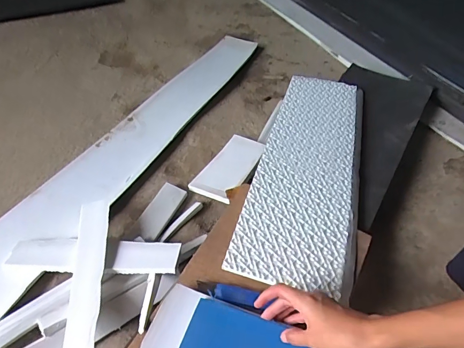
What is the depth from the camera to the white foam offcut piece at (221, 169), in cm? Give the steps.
Opposite edges: (248, 138), (206, 196)
Real size parallel to the image plane ≈ 14.8 cm
Apparent size = √((248 - 206)² + (196 - 138)²) = 72 px
Focal length ≈ 370 px
Distance from the camera = focal length × real size / apparent size = 370 × 14.8 / 72 = 76.1 cm
